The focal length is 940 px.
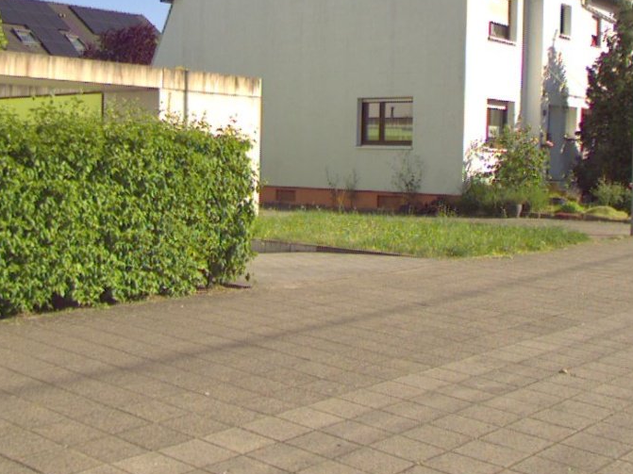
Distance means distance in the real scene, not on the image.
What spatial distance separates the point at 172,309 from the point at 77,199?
3.87 ft

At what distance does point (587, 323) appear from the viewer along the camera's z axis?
8.45 metres

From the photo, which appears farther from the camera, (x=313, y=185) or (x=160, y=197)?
(x=313, y=185)

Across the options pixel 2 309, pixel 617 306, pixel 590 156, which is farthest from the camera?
pixel 590 156

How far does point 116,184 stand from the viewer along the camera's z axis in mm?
7962

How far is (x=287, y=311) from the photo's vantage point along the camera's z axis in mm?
7876

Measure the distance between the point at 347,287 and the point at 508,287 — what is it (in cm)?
177

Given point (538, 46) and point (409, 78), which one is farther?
point (538, 46)

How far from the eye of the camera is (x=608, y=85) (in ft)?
89.6

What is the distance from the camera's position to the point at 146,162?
8163mm

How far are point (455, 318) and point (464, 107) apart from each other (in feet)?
53.4

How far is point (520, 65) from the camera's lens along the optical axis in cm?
2593

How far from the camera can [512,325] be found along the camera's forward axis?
8155 mm

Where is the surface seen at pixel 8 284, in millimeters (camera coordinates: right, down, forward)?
(-2424, 372, 7167)

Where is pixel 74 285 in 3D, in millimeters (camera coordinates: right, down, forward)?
(-2044, 402, 7749)

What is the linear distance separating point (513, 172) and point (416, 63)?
3.57 meters

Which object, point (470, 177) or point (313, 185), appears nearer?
point (470, 177)

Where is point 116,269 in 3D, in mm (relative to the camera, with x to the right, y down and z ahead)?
(-1737, 273, 7999)

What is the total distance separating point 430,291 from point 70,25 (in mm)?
51282

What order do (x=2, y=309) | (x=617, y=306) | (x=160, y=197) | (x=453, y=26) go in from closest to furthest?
(x=2, y=309)
(x=160, y=197)
(x=617, y=306)
(x=453, y=26)

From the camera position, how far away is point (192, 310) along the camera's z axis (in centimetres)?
765

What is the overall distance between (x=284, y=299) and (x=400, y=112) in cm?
2006

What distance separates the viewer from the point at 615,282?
10946 millimetres
